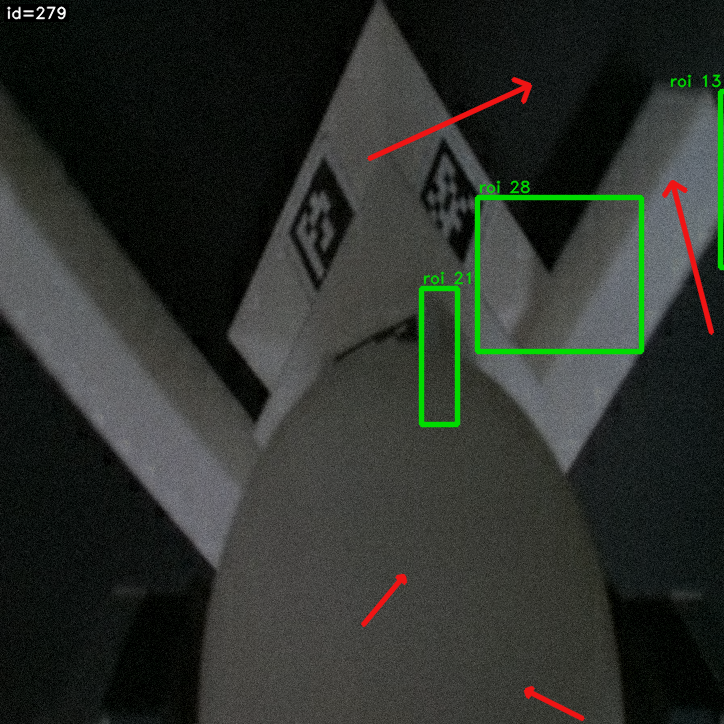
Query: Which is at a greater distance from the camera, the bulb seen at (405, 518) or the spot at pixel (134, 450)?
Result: The spot at pixel (134, 450).
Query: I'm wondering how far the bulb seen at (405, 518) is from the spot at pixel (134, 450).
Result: 0.134 meters.
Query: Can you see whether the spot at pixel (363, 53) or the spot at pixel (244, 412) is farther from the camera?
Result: The spot at pixel (244, 412).
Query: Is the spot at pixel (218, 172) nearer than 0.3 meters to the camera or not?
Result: Yes.
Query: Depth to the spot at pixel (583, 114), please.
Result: 0.183 meters.
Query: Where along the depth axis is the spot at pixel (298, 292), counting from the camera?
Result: 0.178 meters.
